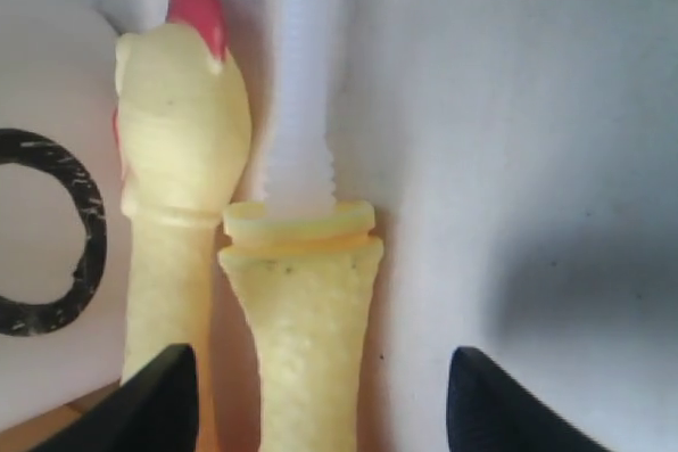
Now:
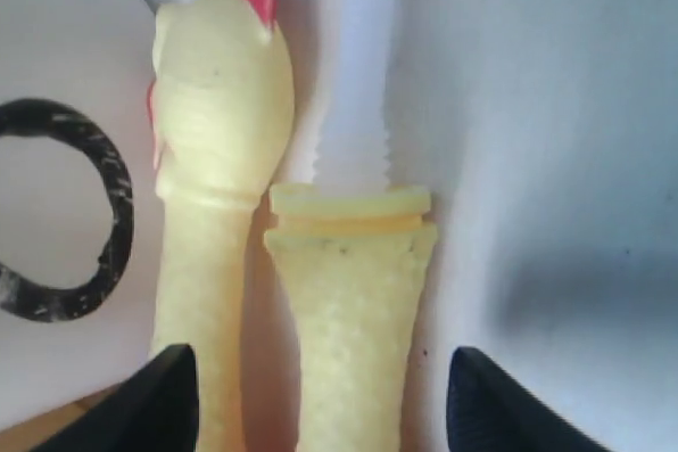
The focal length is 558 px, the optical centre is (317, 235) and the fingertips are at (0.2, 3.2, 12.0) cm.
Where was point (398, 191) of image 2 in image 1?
[343, 211]
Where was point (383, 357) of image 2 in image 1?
[334, 365]
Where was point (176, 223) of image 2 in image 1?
[142, 242]
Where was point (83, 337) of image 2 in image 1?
[61, 348]
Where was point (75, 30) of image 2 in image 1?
[40, 59]
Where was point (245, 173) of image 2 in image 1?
[204, 193]
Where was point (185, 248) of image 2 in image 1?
[151, 265]
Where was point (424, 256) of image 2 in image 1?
[369, 271]
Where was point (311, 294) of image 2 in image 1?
[262, 309]
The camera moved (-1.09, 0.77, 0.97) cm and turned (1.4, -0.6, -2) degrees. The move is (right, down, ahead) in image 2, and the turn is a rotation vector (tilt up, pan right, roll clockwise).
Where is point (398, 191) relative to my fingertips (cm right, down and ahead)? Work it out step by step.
Same point in image 1: (343, 211)
Lens distortion: small
With the camera's turn undone = (343, 211) rotated by (-1.4, 0.6, 2) degrees = (349, 226)
Shift in x = 349 - 398 = -49 px
Pixels from centre = 349 - 317 = 32 px
Depth = (focal length * move right - pixels from centre * move ahead) / shift = (558 * (-1.09) - 32 * 0.97) / (-49) = (-608.22 - 31.04) / (-49) = -639.26 / (-49) = 13.0 cm
Right of the camera = (x - centre x) * depth / focal length = (398 - 317) * 13.0 / 558 = 1.9 cm
Down from the camera = (y - centre y) * depth / focal length = (191 - 235) * 13.0 / 558 = -1.0 cm
Offset = (right, down, depth) - fingertips = (1.9, -1.0, 13.0) - (0.2, 3.2, 12.0) = (1.7, -4.2, 1.0) cm
Between the fingers? no
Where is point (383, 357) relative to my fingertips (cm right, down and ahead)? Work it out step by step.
Same point in image 1: (334, 365)
Lens distortion: small
With the camera's turn undone = (334, 365) rotated by (-1.4, 0.6, 2) degrees = (335, 380)
Shift in x = 335 - 383 = -48 px
Pixels from centre = 335 - 317 = 18 px
Depth = (focal length * move right - pixels from centre * move ahead) / shift = (558 * (-1.09) - 18 * 0.97) / (-48) = (-608.22 - 17.46) / (-48) = -625.68 / (-48) = 13.0 cm
Right of the camera = (x - centre x) * depth / focal length = (383 - 317) * 13.0 / 558 = 1.5 cm
Down from the camera = (y - centre y) * depth / focal length = (357 - 235) * 13.0 / 558 = 2.8 cm
Offset = (right, down, depth) - fingertips = (1.5, 2.8, 13.0) - (0.2, 3.2, 12.0) = (1.3, -0.4, 1.0) cm
Between the fingers? maybe
